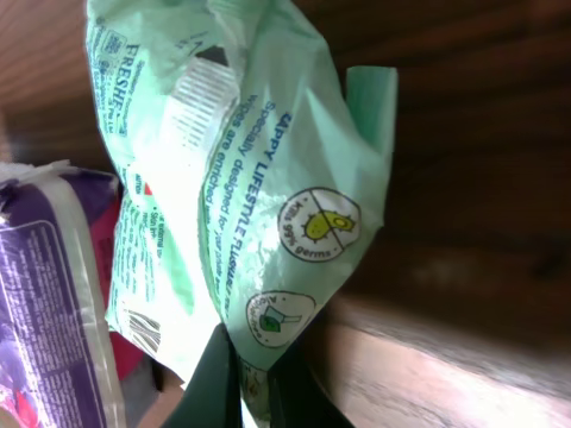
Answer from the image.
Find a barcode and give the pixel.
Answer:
<144, 331>
